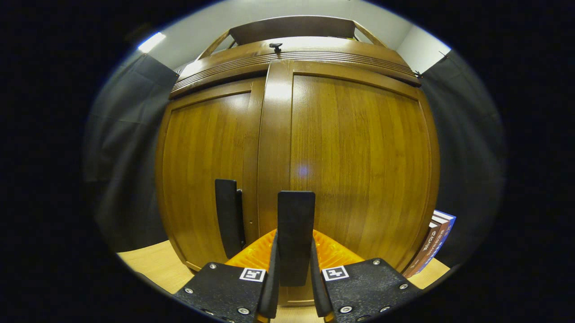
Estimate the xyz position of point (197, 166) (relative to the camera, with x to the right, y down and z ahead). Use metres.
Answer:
(-0.164, 0.002, 0.223)

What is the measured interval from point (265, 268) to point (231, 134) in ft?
0.704

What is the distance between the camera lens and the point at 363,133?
176 mm

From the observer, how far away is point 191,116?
0.229 m

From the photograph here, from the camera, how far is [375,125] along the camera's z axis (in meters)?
0.175

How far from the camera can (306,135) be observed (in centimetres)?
17.9

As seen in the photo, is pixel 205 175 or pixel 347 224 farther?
pixel 205 175

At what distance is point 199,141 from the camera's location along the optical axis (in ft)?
0.736

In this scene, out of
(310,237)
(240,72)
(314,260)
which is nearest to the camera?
(314,260)

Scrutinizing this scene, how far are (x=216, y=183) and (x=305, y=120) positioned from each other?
15.0 centimetres

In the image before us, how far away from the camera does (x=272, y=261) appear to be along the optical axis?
8.3 centimetres

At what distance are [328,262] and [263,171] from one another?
0.436ft

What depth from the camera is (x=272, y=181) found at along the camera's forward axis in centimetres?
17.2

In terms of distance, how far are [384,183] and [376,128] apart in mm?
92

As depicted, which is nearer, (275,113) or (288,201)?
(288,201)

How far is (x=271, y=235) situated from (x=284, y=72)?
0.817ft

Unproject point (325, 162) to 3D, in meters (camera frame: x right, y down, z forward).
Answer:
(0.047, -0.004, 0.177)

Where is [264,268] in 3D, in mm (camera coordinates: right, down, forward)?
(-16, 79, 72)

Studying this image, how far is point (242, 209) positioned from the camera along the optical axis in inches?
7.99

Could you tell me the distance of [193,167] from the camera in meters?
0.224

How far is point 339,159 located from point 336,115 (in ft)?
0.229

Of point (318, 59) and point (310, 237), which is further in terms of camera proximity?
point (318, 59)

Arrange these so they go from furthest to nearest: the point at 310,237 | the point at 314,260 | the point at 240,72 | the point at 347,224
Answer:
1. the point at 240,72
2. the point at 347,224
3. the point at 310,237
4. the point at 314,260
